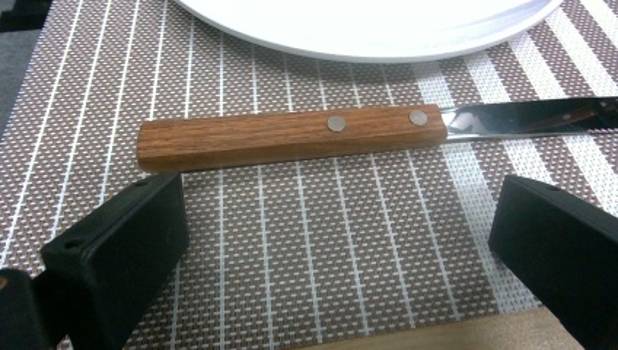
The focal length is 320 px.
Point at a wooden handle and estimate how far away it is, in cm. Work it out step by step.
Location: (198, 143)
Opposite edges: (137, 147), (445, 129)
Apparent span = sqrt((445 - 137)^2 + (147 - 129)^2) = 309 px
True span ≈ 9.5 cm
Distance = focal length * true span / apparent span = 320 * 9.5 / 309 = 9.8 cm
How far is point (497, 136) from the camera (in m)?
0.11
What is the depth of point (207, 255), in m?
0.09
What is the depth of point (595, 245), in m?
0.06
